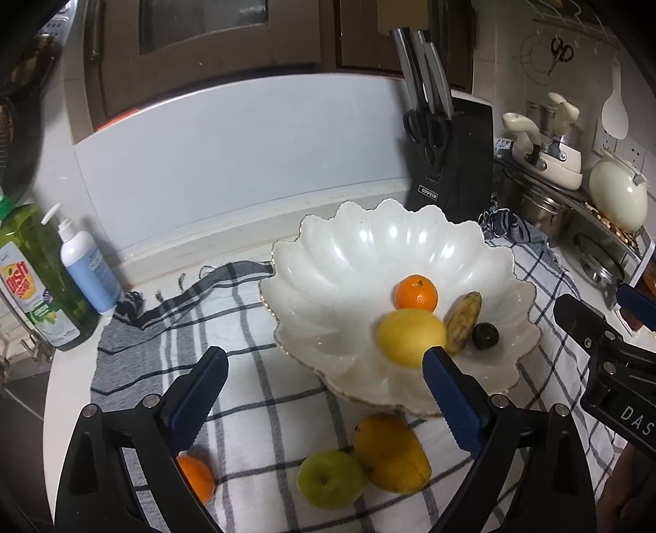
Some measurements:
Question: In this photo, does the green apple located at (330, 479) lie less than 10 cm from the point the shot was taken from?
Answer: No

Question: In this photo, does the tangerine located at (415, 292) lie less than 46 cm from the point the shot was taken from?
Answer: Yes

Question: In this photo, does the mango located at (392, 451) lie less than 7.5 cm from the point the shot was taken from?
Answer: No

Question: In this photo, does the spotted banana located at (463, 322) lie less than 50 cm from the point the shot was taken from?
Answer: Yes

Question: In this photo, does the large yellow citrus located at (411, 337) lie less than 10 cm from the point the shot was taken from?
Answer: No

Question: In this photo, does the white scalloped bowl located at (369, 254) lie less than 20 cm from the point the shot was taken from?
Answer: No

